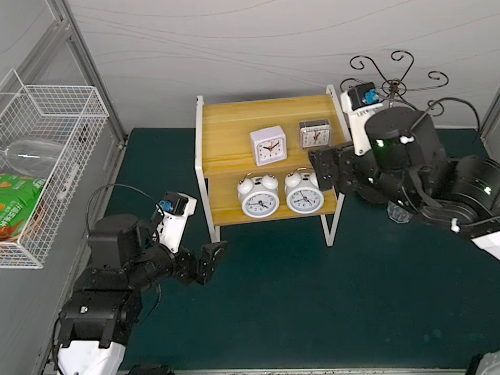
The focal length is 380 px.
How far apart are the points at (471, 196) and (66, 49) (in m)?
1.015
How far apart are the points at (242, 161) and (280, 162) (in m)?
0.074
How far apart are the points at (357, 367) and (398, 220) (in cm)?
38.7
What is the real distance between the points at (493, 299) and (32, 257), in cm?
63.7
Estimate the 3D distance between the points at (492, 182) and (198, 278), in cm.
47.0
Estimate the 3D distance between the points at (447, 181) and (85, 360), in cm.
46.3
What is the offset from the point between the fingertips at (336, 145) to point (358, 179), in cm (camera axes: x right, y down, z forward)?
2.0, 5.4, -8.4
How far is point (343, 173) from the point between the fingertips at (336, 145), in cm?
10.6
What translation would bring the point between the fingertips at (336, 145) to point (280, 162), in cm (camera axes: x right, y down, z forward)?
-9.3, 2.6, 7.7
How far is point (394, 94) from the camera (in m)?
0.902
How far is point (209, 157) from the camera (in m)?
0.741
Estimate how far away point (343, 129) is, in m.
0.748
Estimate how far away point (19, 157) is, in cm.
65.3
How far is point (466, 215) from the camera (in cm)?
39.0
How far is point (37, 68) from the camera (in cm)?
80.8
